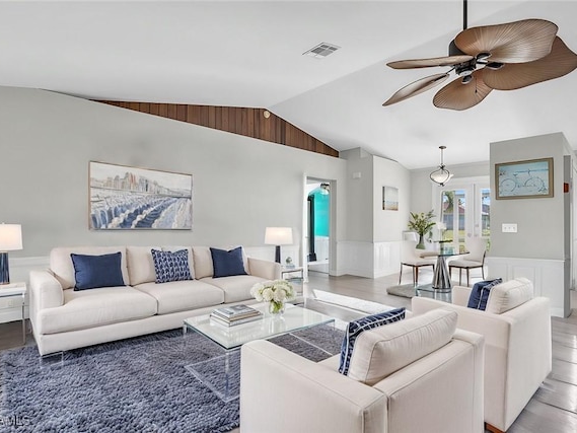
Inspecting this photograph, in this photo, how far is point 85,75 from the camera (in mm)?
3488

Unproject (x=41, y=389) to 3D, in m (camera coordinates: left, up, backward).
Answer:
(1.70, -1.19, -2.28)

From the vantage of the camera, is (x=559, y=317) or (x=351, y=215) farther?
(x=351, y=215)

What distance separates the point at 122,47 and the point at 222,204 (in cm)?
285

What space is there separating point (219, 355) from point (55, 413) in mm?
1228

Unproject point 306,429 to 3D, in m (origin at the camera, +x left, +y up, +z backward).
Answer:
(-0.07, -0.78, -1.23)

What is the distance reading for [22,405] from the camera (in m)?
2.09

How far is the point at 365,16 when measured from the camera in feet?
9.25

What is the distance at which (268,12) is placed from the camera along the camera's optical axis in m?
2.65

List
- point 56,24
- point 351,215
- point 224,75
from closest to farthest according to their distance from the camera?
point 56,24 → point 224,75 → point 351,215

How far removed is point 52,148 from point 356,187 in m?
5.45

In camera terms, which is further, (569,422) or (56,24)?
(56,24)

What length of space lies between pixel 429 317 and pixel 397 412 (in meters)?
0.52

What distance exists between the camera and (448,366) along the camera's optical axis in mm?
1436

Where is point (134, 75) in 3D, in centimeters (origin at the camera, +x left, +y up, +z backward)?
(167, 153, -361)

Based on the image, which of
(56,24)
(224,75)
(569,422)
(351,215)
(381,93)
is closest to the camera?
(569,422)

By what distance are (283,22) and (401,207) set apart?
5.99 m

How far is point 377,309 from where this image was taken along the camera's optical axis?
4.53m

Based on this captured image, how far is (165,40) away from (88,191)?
2261mm

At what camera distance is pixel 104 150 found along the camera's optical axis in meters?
4.29

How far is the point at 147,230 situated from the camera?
15.2ft

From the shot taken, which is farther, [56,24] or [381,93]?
[381,93]

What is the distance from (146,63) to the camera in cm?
332
